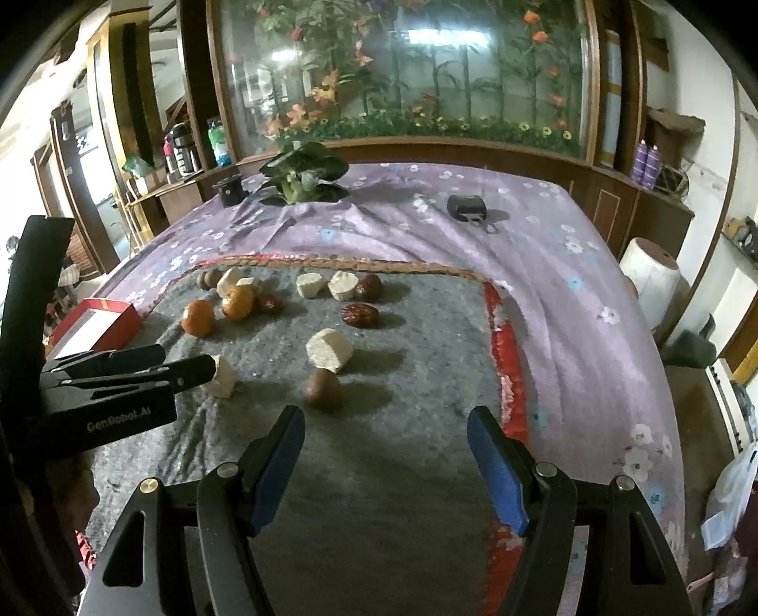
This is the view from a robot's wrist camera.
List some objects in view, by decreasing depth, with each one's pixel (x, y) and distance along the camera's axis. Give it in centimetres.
1. green leafy plant: [301, 172], 40.3 cm
2. brown round nut: [213, 276], 27.5 cm
3. white cube: [230, 278], 26.4 cm
4. brown round nut: [370, 288], 24.7 cm
5. brown round nut: [269, 303], 24.5 cm
6. brown round nut: [239, 302], 23.6 cm
7. brown round nut: [357, 315], 22.6 cm
8. brown round nut: [198, 320], 22.6 cm
9. white cube: [328, 348], 19.1 cm
10. brown round nut: [322, 390], 17.5 cm
11. grey felt mat: [386, 508], 13.6 cm

